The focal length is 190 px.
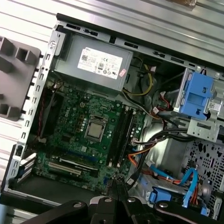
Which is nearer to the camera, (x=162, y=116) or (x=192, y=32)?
(x=162, y=116)

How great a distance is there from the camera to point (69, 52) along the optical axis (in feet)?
1.13

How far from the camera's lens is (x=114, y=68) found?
0.35m

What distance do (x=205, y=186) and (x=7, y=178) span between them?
39.9 centimetres

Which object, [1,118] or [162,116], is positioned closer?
[162,116]

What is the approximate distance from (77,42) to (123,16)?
237mm

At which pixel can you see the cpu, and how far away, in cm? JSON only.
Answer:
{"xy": [94, 130], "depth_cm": 47.8}

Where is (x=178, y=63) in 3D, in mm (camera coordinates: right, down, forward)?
(125, -90, 349)

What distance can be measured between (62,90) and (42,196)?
0.815 feet

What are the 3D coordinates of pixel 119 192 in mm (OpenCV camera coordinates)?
(5, 57, 129)

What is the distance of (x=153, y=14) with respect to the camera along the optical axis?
52.2 centimetres

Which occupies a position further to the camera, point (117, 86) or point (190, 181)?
point (190, 181)

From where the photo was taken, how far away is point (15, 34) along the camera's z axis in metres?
0.49

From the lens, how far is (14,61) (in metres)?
0.48

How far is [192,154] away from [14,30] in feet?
1.92

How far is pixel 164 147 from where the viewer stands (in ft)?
1.69

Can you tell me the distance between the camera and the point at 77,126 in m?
0.48

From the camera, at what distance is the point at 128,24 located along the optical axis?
515 mm
